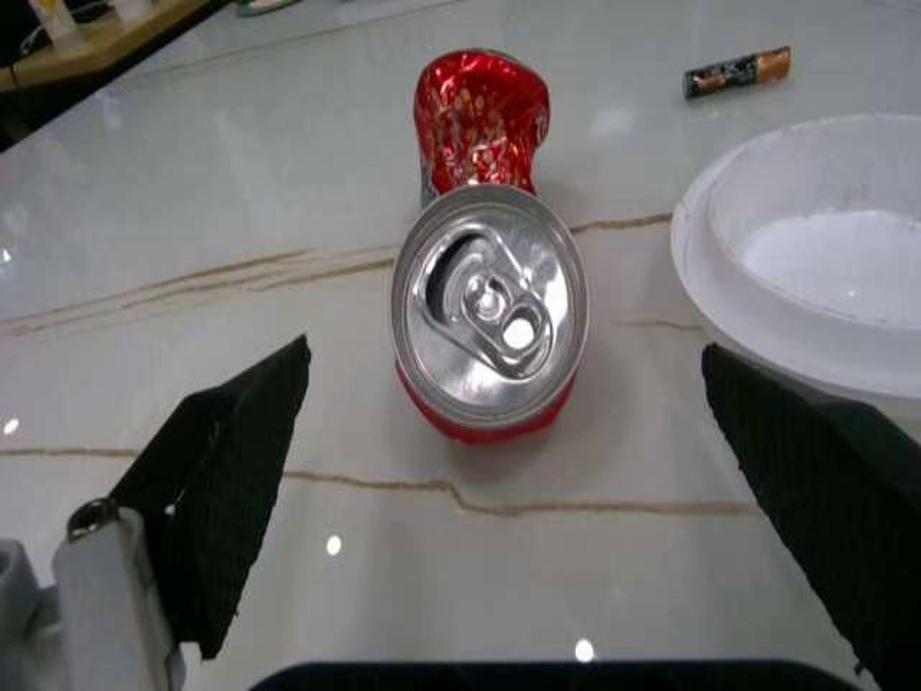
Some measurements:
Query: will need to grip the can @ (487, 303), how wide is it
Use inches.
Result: Approximately 2.0 inches.
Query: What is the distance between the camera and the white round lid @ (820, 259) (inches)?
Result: I'd estimate 5.7 inches.
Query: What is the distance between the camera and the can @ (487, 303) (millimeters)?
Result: I'd estimate 122 millimeters.
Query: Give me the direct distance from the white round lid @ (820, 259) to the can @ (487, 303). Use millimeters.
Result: Approximately 109 millimeters.
